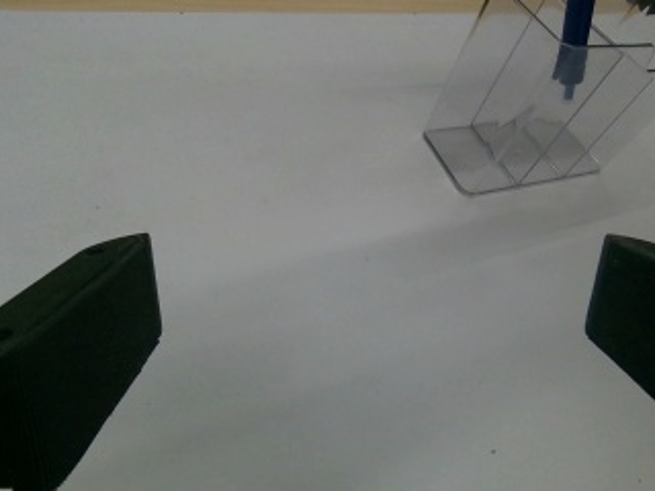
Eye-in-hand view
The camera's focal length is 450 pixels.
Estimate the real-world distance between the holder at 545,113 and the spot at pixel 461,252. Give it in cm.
8.3 centimetres
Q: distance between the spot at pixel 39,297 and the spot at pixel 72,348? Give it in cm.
0.9 centimetres
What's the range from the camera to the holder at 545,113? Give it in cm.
22.3 centimetres
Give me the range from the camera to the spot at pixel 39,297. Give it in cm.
6.8 centimetres
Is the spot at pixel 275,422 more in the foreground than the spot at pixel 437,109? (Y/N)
Y
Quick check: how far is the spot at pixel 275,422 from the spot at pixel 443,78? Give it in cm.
28.0 centimetres
